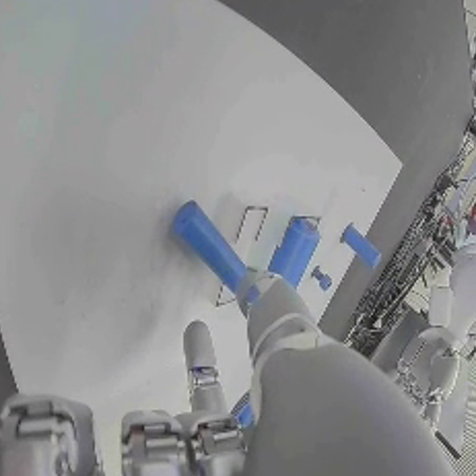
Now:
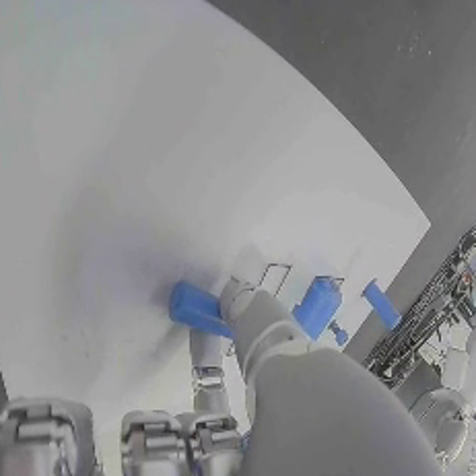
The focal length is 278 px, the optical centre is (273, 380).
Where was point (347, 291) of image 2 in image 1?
[325, 231]
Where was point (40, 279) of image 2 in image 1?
[37, 244]
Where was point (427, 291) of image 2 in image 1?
[408, 236]
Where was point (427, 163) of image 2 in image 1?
[392, 103]
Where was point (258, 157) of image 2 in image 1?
[228, 110]
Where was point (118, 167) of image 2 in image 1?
[103, 131]
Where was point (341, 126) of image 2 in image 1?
[302, 74]
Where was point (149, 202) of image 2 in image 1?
[133, 161]
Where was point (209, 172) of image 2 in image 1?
[184, 127]
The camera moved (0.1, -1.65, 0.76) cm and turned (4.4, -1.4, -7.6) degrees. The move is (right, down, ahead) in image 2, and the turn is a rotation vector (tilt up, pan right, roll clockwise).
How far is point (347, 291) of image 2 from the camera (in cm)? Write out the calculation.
In image 1: (325, 231)
Lens distortion: too large to triangulate
Depth ≈ 25.1 cm
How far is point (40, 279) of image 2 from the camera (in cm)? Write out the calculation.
In image 1: (37, 244)
Lens distortion: too large to triangulate
Depth ≈ 7.1 cm
